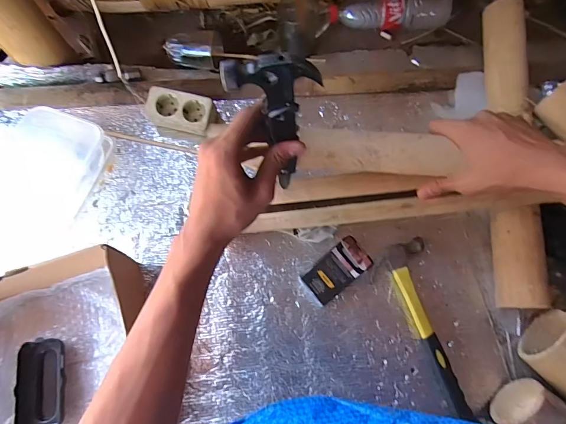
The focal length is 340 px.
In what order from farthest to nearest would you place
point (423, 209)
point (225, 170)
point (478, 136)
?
point (423, 209) > point (478, 136) > point (225, 170)

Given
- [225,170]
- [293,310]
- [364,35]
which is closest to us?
[225,170]

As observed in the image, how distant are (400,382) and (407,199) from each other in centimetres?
25.2

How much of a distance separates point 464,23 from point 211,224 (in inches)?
27.09

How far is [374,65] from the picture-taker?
63.6 centimetres

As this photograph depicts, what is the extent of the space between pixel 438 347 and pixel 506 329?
0.353 feet

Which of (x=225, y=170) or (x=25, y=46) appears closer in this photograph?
(x=225, y=170)

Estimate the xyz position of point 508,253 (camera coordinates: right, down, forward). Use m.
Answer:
(0.313, 0.058, 0.465)

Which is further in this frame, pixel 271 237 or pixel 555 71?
pixel 555 71

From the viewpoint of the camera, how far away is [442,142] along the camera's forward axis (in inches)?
15.13

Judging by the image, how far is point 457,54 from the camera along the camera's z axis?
0.658m

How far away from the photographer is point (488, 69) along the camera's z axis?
57.3 centimetres

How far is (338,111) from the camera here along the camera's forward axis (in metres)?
0.597

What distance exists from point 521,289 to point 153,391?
461mm

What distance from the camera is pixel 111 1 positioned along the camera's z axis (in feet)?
1.923

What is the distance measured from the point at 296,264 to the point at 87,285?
0.301 metres

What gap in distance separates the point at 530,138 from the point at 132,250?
52.6 centimetres

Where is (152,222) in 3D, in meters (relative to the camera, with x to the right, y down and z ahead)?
(-0.207, 0.017, 0.531)

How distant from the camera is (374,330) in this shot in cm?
48.1

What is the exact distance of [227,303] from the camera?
0.490 metres

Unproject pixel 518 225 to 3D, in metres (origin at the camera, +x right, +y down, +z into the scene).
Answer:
(0.327, 0.018, 0.466)

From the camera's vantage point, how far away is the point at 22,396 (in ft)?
1.368

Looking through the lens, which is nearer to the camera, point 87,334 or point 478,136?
point 478,136
